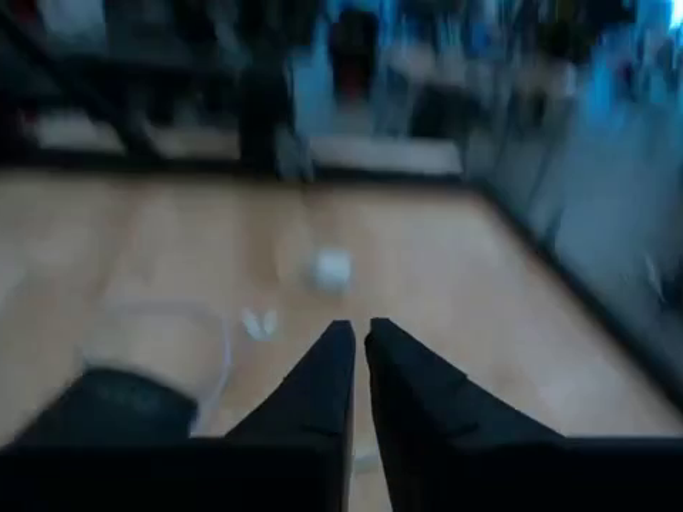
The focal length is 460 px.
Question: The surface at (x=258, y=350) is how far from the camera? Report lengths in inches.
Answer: about 16.0 in

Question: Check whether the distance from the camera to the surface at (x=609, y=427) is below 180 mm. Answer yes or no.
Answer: no

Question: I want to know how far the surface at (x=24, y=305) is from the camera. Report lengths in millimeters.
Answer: about 403 mm

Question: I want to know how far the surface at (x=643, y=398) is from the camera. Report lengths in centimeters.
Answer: about 43.6 cm

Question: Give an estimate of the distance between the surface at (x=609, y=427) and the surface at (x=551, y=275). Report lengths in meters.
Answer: about 0.234 m

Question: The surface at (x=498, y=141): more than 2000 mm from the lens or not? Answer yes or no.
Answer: yes

